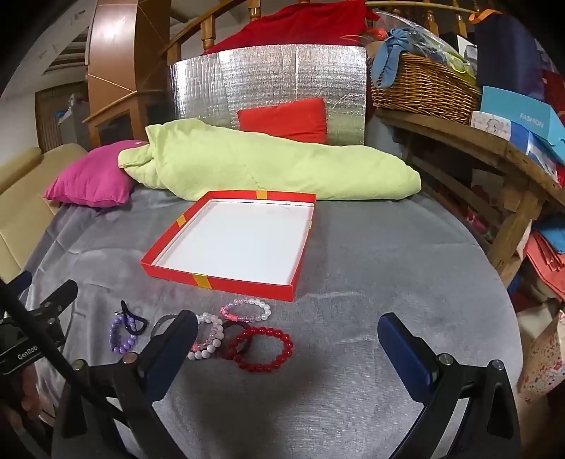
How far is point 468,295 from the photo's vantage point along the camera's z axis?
0.257m

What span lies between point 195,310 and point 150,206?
0.489 m

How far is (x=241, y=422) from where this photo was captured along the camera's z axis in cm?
15.9

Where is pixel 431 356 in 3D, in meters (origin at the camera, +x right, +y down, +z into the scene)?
(0.058, 0.043, 0.064)

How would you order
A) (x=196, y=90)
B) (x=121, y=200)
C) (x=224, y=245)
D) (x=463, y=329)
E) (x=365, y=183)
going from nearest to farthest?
(x=463, y=329) → (x=224, y=245) → (x=365, y=183) → (x=121, y=200) → (x=196, y=90)

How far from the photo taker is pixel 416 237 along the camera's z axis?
381mm

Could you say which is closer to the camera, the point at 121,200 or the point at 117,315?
the point at 117,315

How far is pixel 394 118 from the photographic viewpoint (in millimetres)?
695

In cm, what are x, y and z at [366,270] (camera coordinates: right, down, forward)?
(12.4, 3.3, 31.7)

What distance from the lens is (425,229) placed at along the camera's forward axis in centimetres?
40.2

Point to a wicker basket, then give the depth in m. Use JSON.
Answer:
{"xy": [420, 85], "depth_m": 0.444}

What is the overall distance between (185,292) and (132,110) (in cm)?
101.0

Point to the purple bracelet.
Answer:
(122, 335)

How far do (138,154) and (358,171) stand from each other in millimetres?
631

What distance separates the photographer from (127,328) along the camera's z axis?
23.0 centimetres

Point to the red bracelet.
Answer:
[263,350]

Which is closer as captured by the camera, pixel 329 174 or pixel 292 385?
pixel 292 385

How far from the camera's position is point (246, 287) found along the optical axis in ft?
0.908

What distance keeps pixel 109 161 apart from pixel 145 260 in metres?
0.517

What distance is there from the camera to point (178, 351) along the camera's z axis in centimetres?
8.1
